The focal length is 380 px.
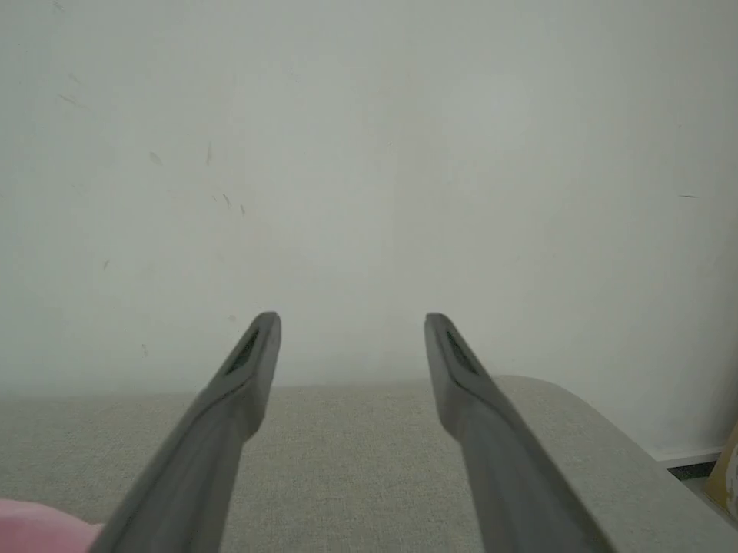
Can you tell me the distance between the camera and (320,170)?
0.474 m

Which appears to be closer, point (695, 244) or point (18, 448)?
point (18, 448)

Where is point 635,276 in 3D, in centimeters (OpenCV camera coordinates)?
(41.1, 0.0, 59.3)

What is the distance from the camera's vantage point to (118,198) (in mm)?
447

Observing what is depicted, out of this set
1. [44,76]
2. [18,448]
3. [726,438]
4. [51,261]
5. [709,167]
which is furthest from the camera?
[726,438]

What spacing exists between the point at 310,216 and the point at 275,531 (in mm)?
348

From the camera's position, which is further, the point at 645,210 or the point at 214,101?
the point at 645,210

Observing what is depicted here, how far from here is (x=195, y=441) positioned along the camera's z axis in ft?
0.228

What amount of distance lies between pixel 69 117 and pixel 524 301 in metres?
0.643

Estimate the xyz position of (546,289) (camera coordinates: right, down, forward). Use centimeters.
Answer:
(26.9, 2.1, 58.3)

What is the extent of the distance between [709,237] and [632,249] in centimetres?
13.2

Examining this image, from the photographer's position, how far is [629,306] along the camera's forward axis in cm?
61.2

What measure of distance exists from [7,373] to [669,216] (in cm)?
98.7

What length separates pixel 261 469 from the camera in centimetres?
31.1

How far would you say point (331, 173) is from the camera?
47.7cm

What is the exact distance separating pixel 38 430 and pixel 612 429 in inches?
22.91

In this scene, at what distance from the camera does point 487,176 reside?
50.7 cm

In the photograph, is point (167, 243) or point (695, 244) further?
point (695, 244)

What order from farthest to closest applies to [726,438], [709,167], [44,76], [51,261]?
[726,438]
[709,167]
[51,261]
[44,76]

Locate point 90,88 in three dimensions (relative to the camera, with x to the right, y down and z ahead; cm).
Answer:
(-31.3, -21.1, 40.3)

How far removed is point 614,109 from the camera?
0.496m

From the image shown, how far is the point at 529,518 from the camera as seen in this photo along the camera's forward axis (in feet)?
0.183

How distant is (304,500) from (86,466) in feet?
0.615
